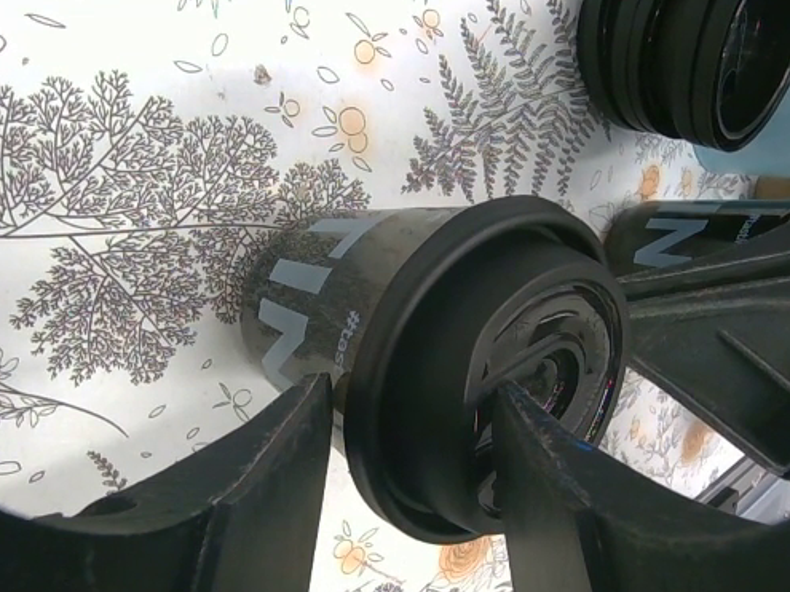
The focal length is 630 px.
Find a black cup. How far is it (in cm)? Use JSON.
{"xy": [423, 307], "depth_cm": 13.8}
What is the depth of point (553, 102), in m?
0.290
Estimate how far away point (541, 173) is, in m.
0.297
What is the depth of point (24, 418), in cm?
17.6
